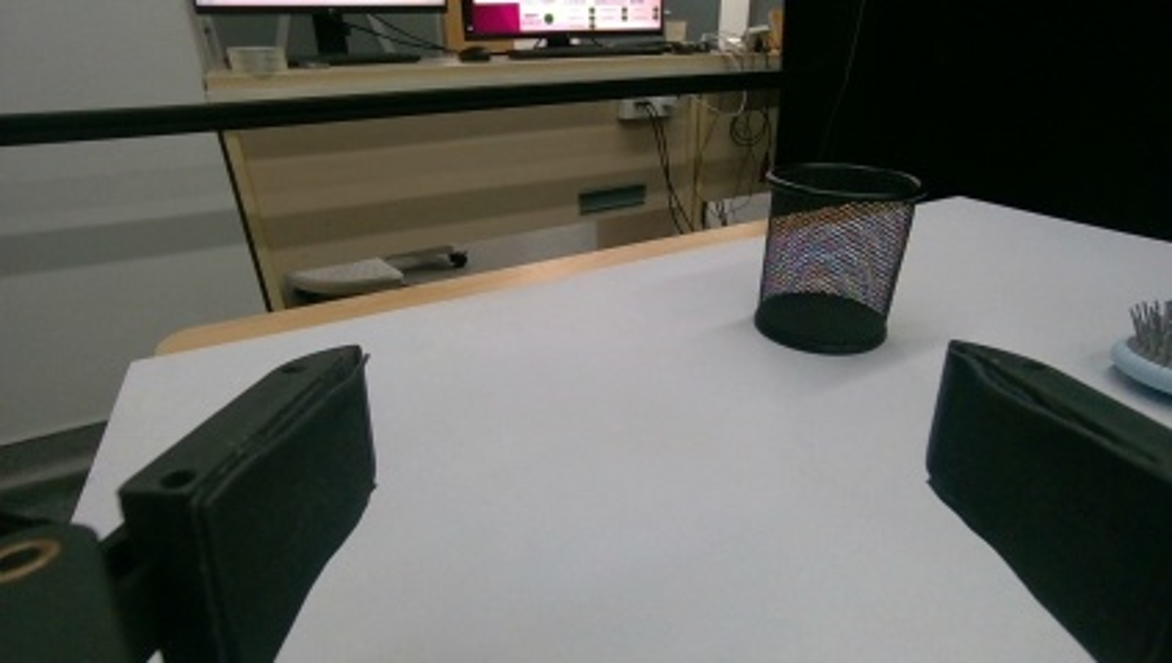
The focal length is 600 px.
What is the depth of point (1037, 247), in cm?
53.0
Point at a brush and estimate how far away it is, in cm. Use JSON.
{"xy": [1140, 352], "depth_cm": 32.8}
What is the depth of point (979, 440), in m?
0.082
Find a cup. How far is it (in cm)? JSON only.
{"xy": [844, 205], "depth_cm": 31.9}
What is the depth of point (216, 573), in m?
0.058
